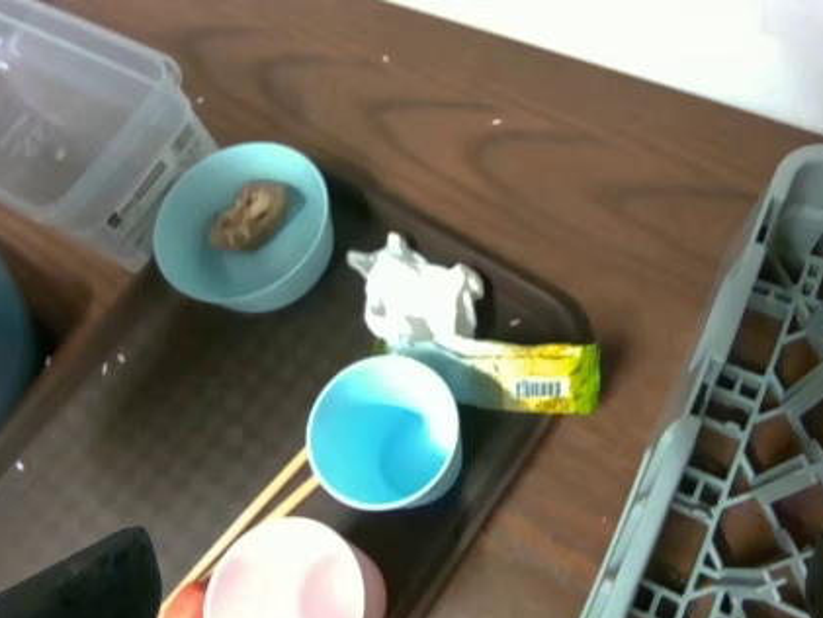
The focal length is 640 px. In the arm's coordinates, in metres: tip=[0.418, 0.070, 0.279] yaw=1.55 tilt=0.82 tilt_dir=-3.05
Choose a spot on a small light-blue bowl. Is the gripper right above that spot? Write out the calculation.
Small light-blue bowl: pixel (251, 282)
Spot straight below the gripper: (547, 600)
Offset right in the picture ≈ -0.202 m
Offset up in the picture ≈ 0.209 m
Picture right, in the arm's axes = (cos(yaw), sin(yaw)) = (cos(1.55), sin(1.55)) = (0.021, 1.000)
Picture up, in the arm's axes = (-sin(yaw), cos(yaw)) = (-1.000, 0.021)
Move = offset right * picture right + offset up * picture up = -0.202 * (0.021, 1.000) + 0.209 * (-1.000, 0.021) = (-0.213, -0.198) m
New position = tip + move = (0.418, 0.070) + (-0.213, -0.198) = (0.205, -0.128) m
Distance to move = sqrt((-0.213)^2 + (-0.198)^2) = 0.291 m
Lined up (within 0.02 m)? 0.291 >= 0.02, so no
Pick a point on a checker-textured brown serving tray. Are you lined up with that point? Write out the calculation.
Checker-textured brown serving tray: pixel (155, 437)
Spot straight below the gripper: (547, 600)
Offset right in the picture ≈ -0.255 m
Offset up in the picture ≈ 0.099 m
Picture right, in the arm's axes = (cos(yaw), sin(yaw)) = (cos(1.55), sin(1.55)) = (0.021, 1.000)
Picture up, in the arm's axes = (-sin(yaw), cos(yaw)) = (-1.000, 0.021)
Move = offset right * picture right + offset up * picture up = -0.255 * (0.021, 1.000) + 0.099 * (-1.000, 0.021) = (-0.104, -0.253) m
New position = tip + move = (0.418, 0.070) + (-0.104, -0.253) = (0.314, -0.183) m
Distance to move = sqrt((-0.104)^2 + (-0.253)^2) = 0.274 m
Lined up (within 0.02 m)? 0.274 >= 0.02, so no
